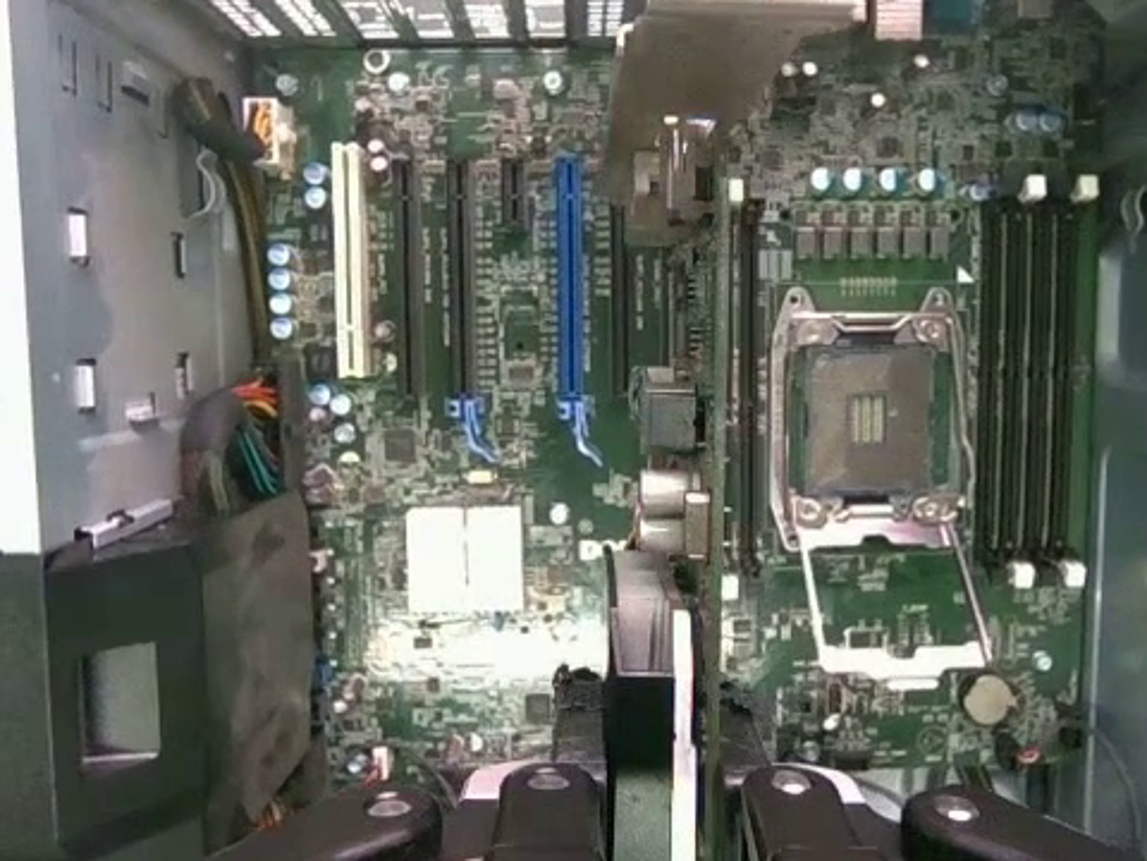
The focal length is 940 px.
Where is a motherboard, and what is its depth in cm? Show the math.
Pixel: (873, 333)
Edges: (309, 396), (1088, 376)
Span in pixels = √((1088 - 309)² + (396 - 376)²) = 779 px
True span ≈ 30.3 cm
Depth = focal length × true span / span in pixels = 940 × 30.3 / 779 = 36.6 cm
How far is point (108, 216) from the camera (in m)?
0.256
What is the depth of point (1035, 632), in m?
0.380
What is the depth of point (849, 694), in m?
0.378
